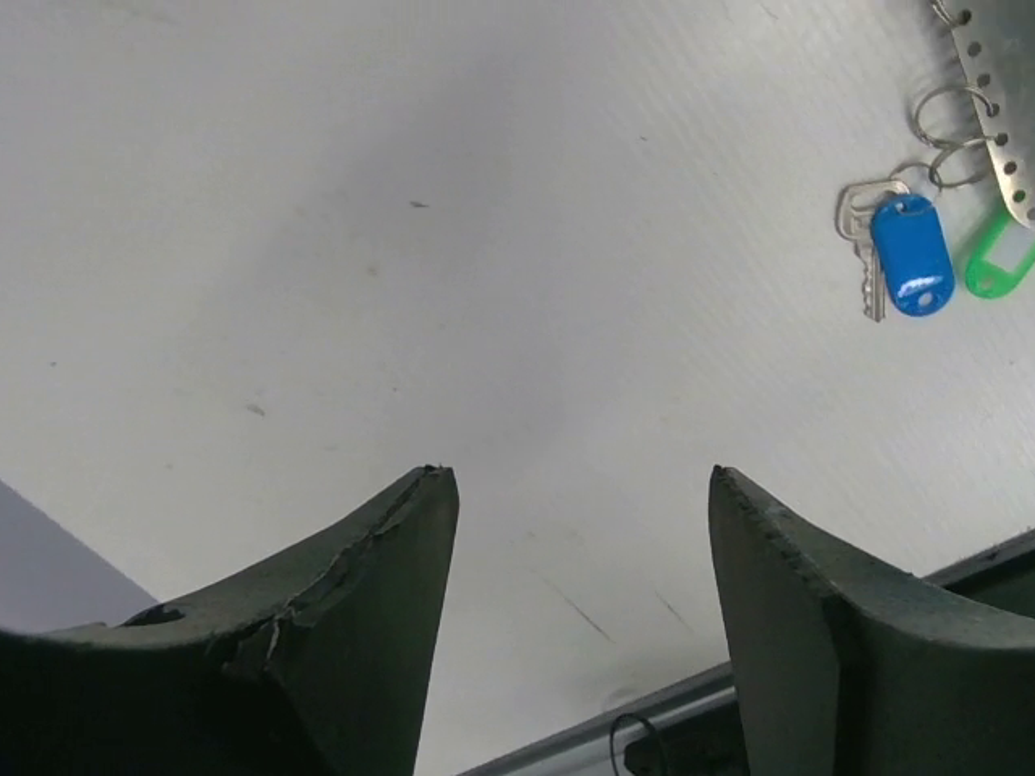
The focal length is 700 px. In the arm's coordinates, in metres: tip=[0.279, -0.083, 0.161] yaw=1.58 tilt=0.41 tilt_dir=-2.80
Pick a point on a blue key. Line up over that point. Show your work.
Blue key: at (908, 233)
Spot straight below the gripper: (634, 271)
Offset right in the image ≈ 0.097 m
Offset up in the image ≈ 0.021 m
Image right, in the arm's axes = (cos(yaw), sin(yaw)) = (cos(1.58), sin(1.58)) = (-0.009, 1.000)
Image up, in the arm's axes = (-sin(yaw), cos(yaw)) = (-1.000, -0.009)
Move = offset right · image right + offset up · image up = 0.097 · (-0.009, 1.000) + 0.021 · (-1.000, -0.009) = (-0.022, 0.097) m
New position = tip + move = (0.279, -0.083) + (-0.022, 0.097) = (0.257, 0.014) m
Length of the move = √((-0.022)² + 0.097²) = 0.099 m
Lined up before the move (within 0.02 m)? 0.099 ≥ 0.02, so no
